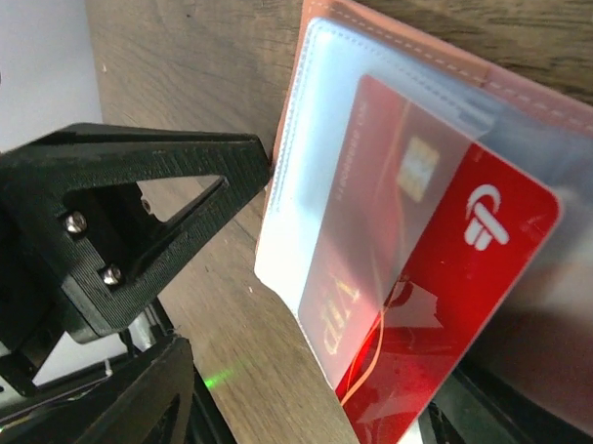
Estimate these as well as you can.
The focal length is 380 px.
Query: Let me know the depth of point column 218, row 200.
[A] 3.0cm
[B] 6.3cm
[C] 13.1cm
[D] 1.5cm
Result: [C] 13.1cm
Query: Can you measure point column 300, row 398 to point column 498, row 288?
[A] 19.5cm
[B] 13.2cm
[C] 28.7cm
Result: [B] 13.2cm
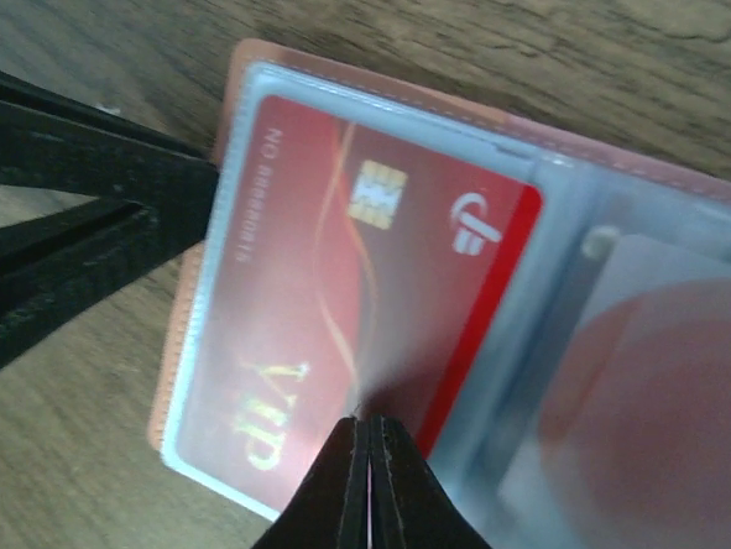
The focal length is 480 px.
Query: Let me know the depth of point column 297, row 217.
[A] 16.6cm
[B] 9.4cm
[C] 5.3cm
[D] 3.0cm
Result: [B] 9.4cm
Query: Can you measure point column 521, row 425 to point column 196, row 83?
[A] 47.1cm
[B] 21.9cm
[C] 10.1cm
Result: [C] 10.1cm
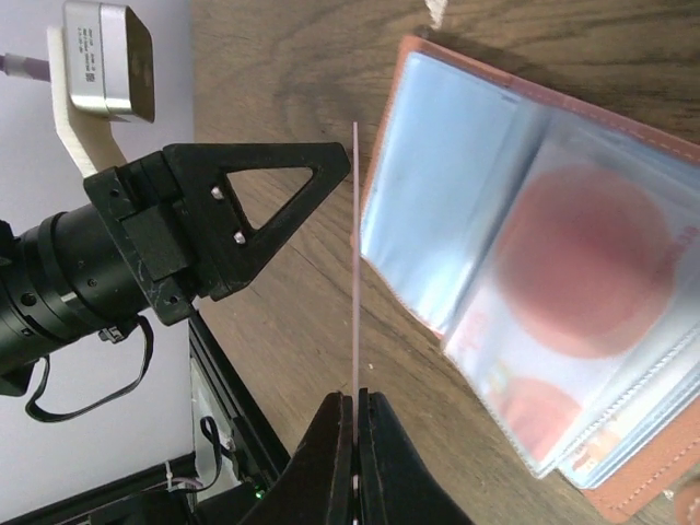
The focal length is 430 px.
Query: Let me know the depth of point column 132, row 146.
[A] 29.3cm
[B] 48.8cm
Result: [B] 48.8cm
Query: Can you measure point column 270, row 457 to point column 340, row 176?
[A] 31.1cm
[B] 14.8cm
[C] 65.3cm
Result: [A] 31.1cm
